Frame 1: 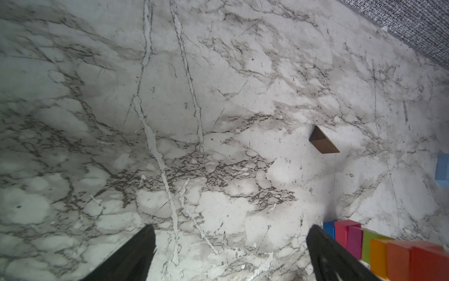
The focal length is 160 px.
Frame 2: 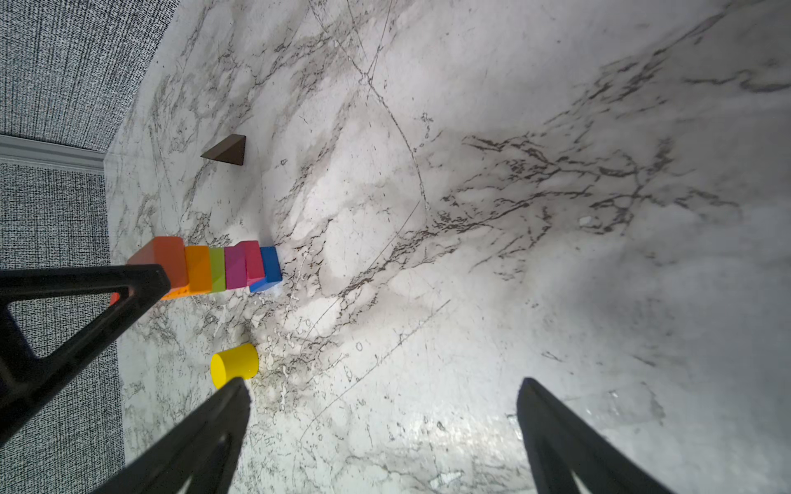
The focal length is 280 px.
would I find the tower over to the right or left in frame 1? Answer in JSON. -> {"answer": "right"}
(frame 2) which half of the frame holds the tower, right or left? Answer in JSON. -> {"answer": "left"}
